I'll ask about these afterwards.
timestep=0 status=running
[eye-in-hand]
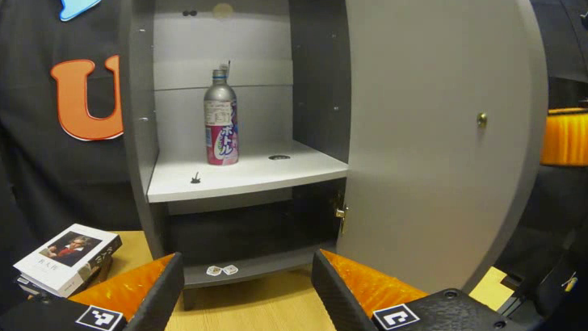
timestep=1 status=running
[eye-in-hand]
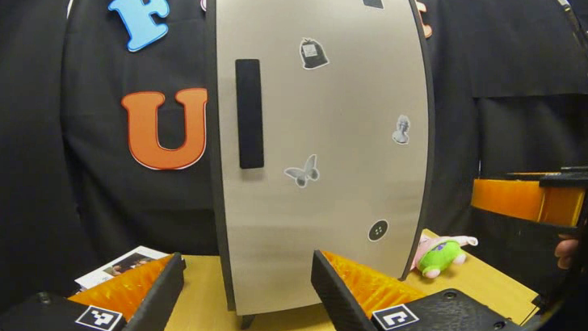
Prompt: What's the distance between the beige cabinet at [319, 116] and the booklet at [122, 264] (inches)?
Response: 24.0

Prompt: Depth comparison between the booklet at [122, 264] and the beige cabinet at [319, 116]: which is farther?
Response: booklet

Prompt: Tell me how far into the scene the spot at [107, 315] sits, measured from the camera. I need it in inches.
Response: 2.5

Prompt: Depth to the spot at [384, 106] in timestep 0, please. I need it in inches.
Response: 14.1

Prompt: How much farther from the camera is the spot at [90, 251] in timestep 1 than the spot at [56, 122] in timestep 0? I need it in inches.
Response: 7.1

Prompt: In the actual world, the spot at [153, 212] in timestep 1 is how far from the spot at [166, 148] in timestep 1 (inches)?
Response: 10.0

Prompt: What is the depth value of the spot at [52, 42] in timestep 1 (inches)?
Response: 19.1

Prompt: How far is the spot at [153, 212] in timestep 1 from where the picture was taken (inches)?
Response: 30.2

